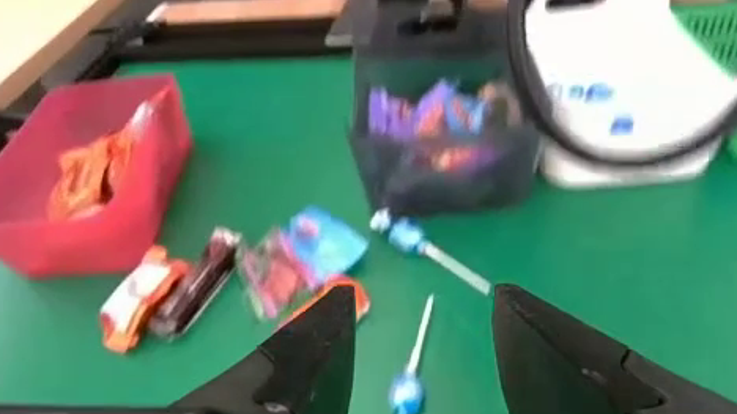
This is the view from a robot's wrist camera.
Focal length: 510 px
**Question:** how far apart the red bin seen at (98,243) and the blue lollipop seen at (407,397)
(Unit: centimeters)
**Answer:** Roughly 24.3 cm

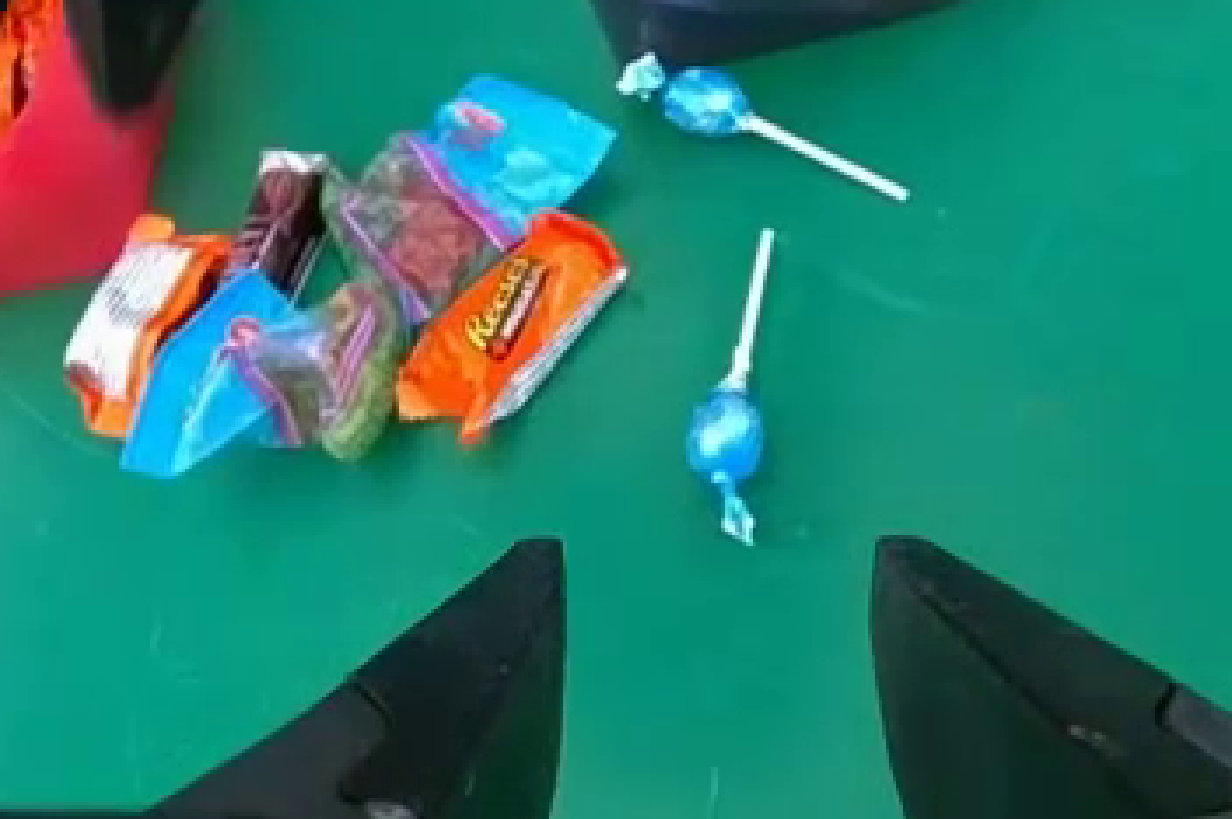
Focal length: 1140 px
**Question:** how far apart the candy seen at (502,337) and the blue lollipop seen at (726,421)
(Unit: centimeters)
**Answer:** Roughly 6.8 cm

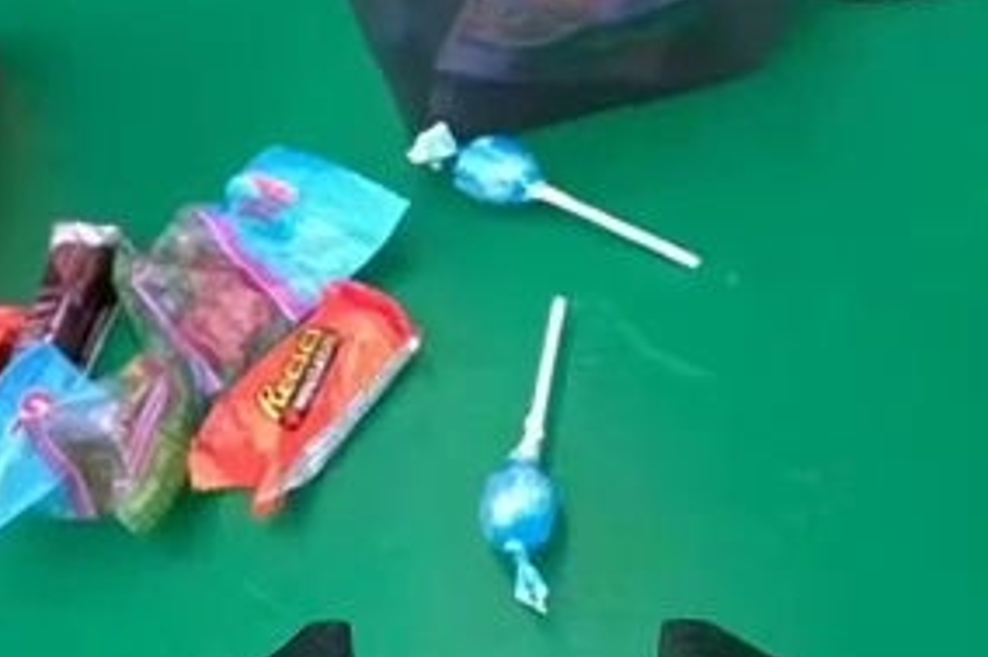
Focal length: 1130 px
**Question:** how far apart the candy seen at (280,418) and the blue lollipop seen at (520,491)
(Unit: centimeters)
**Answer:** Roughly 7.0 cm

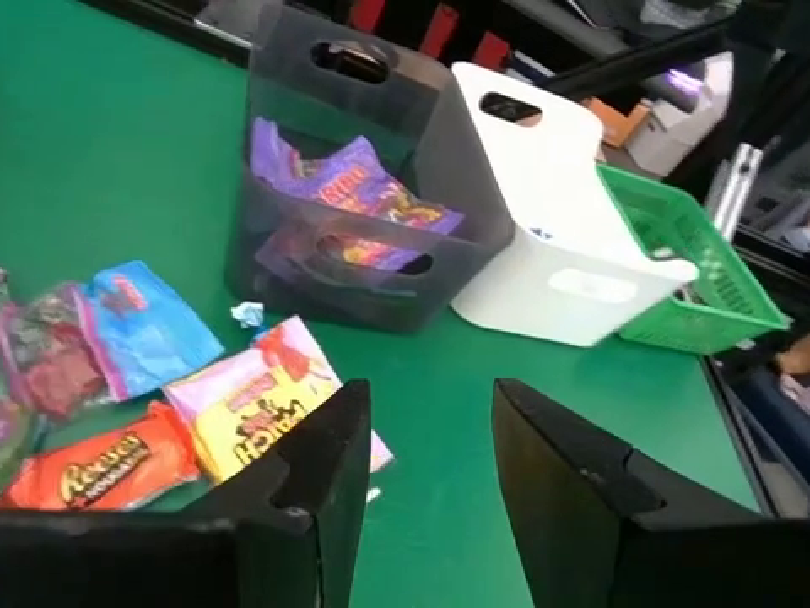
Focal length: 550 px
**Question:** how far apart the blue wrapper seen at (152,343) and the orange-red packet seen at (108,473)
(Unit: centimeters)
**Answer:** Roughly 6.5 cm

